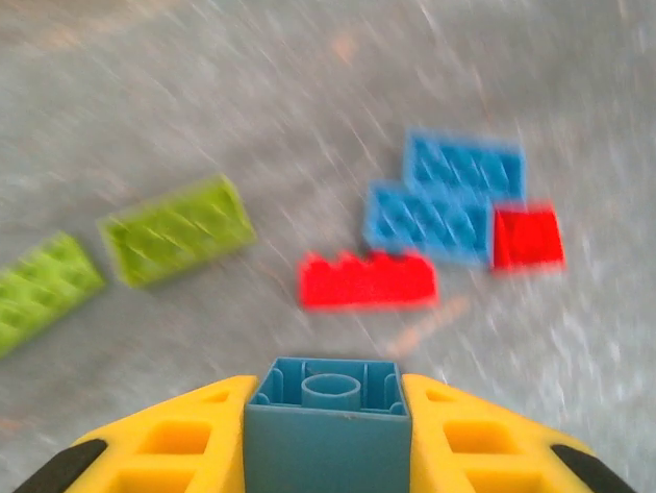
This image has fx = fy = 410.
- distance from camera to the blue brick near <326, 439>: 78 mm.
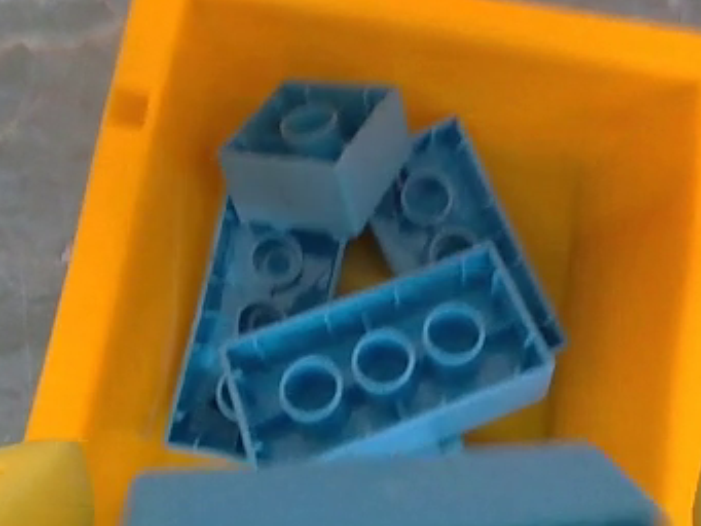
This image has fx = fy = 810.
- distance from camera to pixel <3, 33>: 226 mm.
